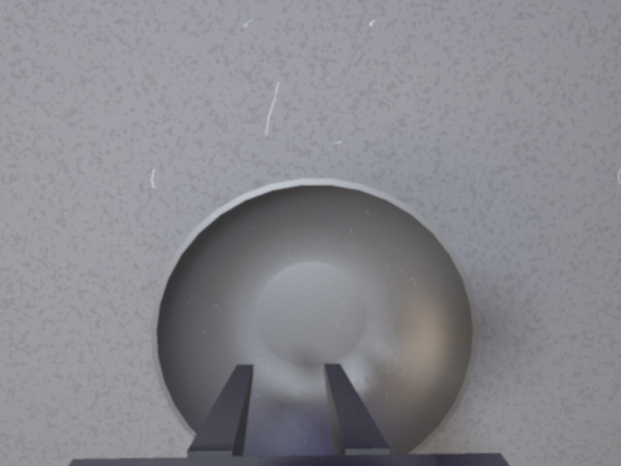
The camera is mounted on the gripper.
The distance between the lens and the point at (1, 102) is 22 cm.
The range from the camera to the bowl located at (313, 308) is 24 cm.
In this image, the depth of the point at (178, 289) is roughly 21 cm.
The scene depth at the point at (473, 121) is 23 cm.
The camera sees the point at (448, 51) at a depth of 23 cm.
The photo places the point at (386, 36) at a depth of 22 cm.
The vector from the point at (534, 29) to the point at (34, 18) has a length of 28 cm.
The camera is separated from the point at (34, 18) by 21 cm.
